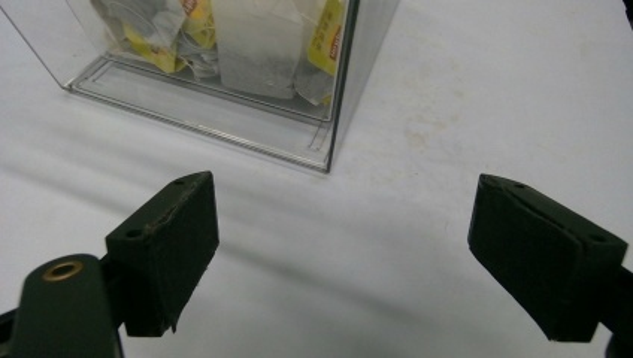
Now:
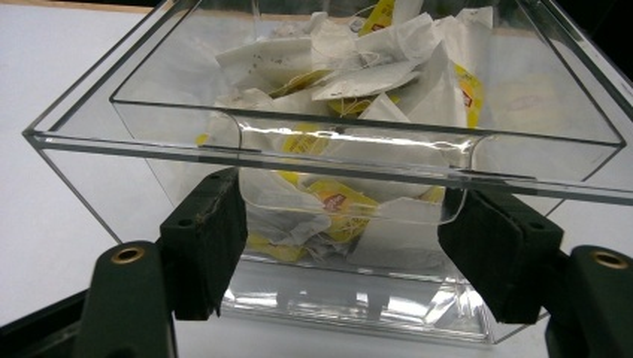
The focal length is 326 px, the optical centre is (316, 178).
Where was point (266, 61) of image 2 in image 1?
out of view
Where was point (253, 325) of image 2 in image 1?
[125, 118]
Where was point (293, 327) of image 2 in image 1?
[158, 125]
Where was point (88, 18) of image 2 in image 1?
out of view
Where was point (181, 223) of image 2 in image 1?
on the gripper
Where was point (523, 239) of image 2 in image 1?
on the gripper
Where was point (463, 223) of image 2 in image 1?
on the gripper
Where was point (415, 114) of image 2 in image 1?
out of view
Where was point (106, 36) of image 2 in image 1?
out of view
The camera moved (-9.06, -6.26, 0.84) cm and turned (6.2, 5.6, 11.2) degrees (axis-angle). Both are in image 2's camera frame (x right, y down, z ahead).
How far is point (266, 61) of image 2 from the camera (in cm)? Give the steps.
Same point in image 1: out of view, so can't triangulate
Estimated depth ≈ 13.9 cm
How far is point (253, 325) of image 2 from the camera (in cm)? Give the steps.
Same point in image 1: (125, 118)
Lens distortion: small
Corrected for the turn = (125, 118) rotated by (-6.2, -5.6, -11.2) degrees = (76, 194)
Disparity in x = 76 - 253 = -177 px
Pixels from centre = 76 - 316 = -240 px
Depth = (focal length · move right - pixels from centre · move ahead) / disparity = (326 · (-9.06) - (-240) · 0.84) / (-177) = (-2953.56 - (-201.6)) / (-177) = -2751.96 / (-177) = 15.5 cm
